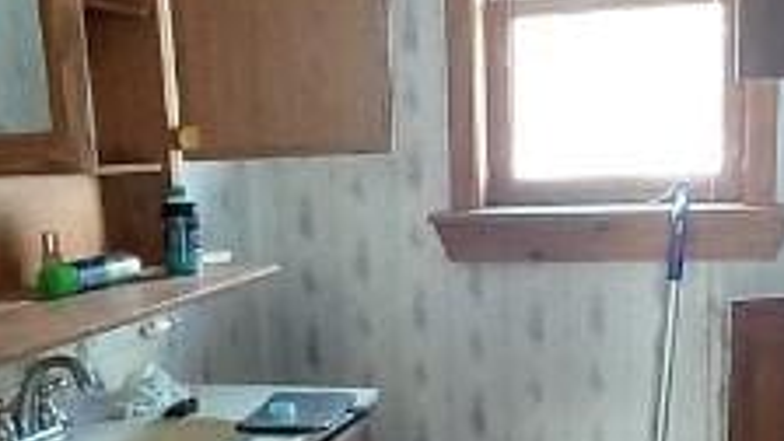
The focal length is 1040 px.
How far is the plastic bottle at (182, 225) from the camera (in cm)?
195.9
